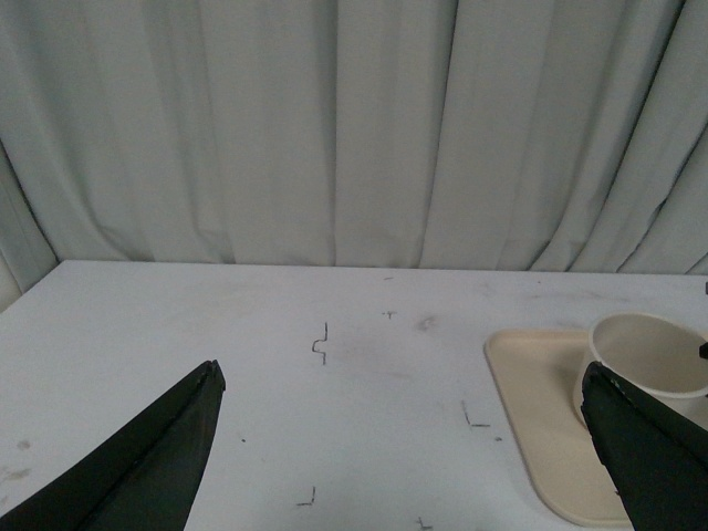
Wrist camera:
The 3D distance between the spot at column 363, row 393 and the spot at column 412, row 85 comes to 0.321m.
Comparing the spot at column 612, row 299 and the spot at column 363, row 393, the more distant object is the spot at column 612, row 299.
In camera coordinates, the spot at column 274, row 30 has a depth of 0.438m.
